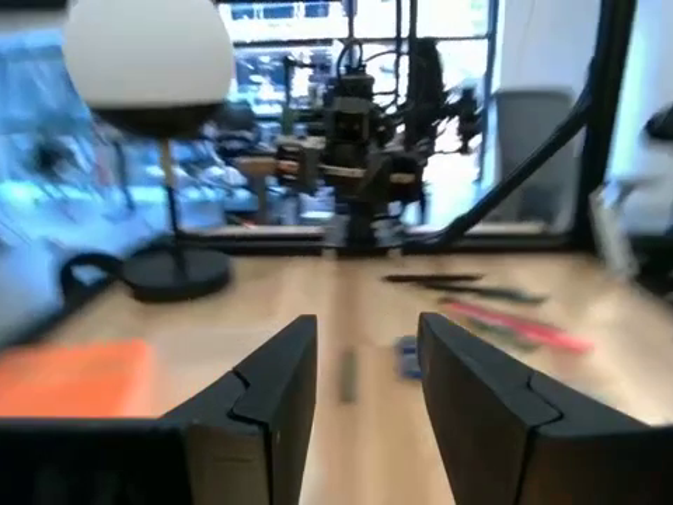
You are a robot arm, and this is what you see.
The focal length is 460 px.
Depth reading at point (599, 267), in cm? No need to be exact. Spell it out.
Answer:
Sixty-nine centimetres.
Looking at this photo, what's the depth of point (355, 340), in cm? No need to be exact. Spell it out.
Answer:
Forty-nine centimetres.
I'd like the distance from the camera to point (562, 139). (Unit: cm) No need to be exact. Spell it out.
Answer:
Seventy-two centimetres.
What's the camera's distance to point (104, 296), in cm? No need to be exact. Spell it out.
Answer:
Sixty-one centimetres.
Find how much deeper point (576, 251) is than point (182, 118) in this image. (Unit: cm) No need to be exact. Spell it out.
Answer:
Twenty centimetres.
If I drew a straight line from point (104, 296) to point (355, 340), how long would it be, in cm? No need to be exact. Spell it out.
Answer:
Thirty-six centimetres.
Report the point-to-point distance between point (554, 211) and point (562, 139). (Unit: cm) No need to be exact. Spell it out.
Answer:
Seventy-one centimetres.
